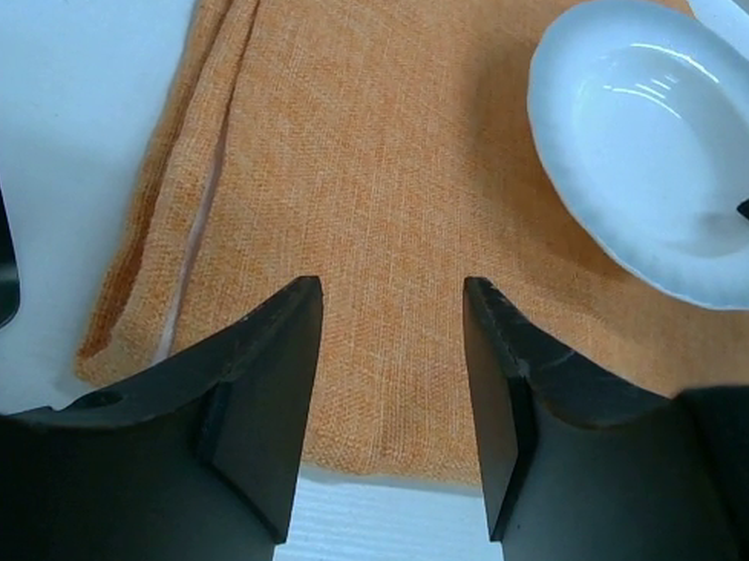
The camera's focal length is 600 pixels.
Moving straight along its axis, the tool tip reaches the level of the white plate @ (x=659, y=131) after 6.8 inches.
Relative to the end effector, the white plate @ (x=659, y=131) falls on the right.
